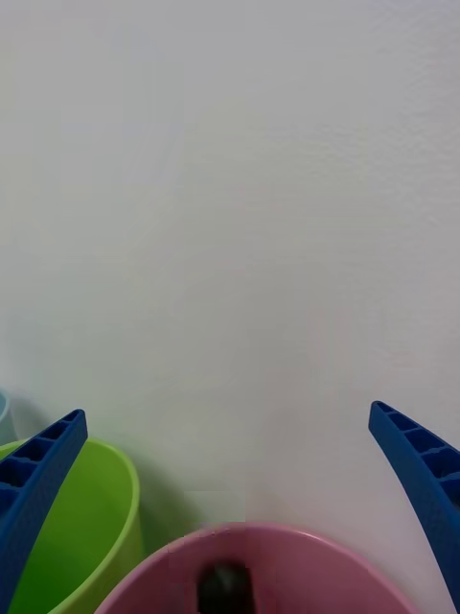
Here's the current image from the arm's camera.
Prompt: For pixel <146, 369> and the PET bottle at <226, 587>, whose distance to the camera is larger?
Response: Pixel <146, 369>.

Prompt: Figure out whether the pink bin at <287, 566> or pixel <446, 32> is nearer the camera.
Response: Pixel <446, 32>.

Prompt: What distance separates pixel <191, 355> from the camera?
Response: 10.2 in.

